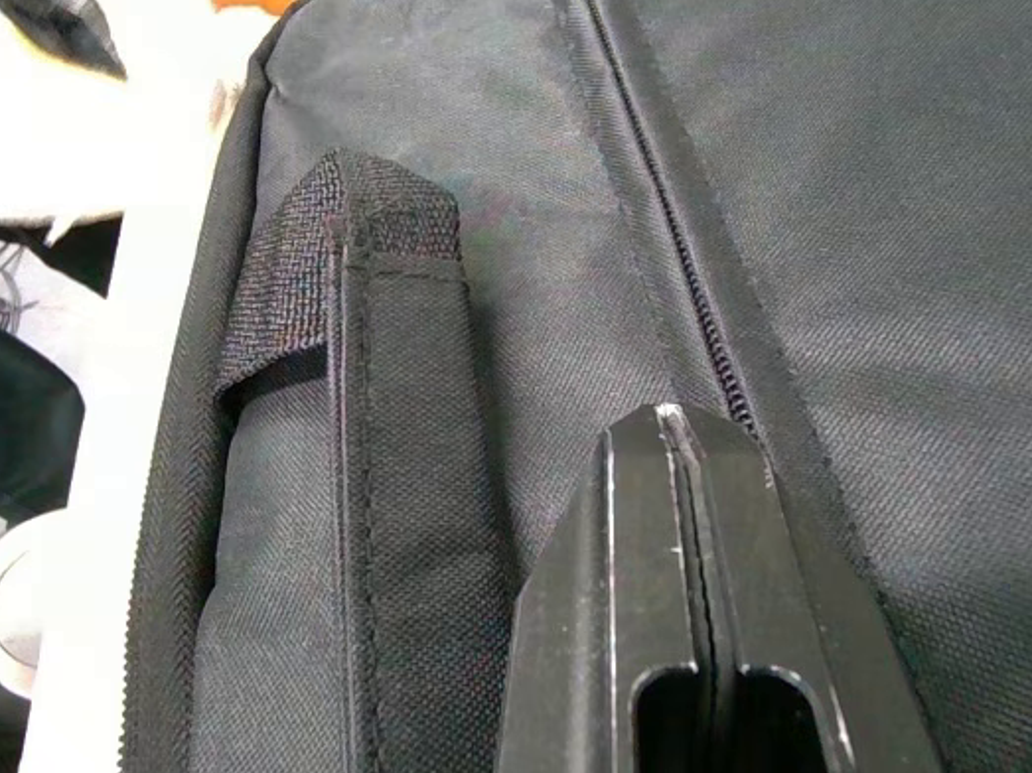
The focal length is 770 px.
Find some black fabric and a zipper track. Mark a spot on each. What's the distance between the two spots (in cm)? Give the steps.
Black fabric: pixel (427, 551), depth: about 9.7 cm
Zipper track: pixel (715, 348), depth: about 11.2 cm
Gap in the image plane: about 4.6 cm
Depth gap = 11.2 - 9.7 = 1.5 cm
Total distance = sqrt(gap in the image plane^2 + depth gap^2) = sqrt(4.6^2 + 1.5^2) = 4.8 cm
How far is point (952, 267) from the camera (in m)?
0.11
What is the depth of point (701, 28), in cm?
16.3
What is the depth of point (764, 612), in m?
0.06
